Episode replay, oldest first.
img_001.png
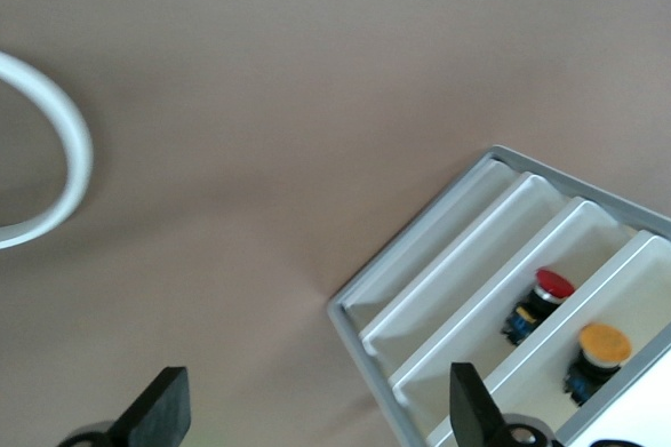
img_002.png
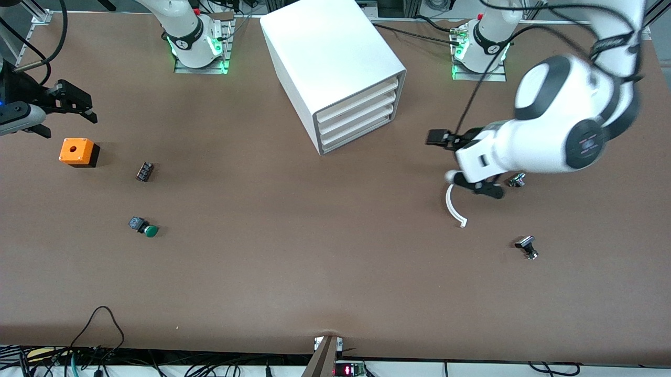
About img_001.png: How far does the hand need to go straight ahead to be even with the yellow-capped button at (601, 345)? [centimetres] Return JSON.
{"result_cm": 18}

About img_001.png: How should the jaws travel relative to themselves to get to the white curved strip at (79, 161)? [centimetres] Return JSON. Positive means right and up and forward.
{"right_cm": -21, "up_cm": 8, "forward_cm": 20}

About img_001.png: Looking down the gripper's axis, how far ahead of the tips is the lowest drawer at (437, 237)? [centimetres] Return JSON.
{"result_cm": 36}

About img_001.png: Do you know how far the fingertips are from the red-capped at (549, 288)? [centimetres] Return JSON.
{"result_cm": 31}

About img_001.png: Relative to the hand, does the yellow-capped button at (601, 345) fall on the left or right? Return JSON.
{"result": "right"}

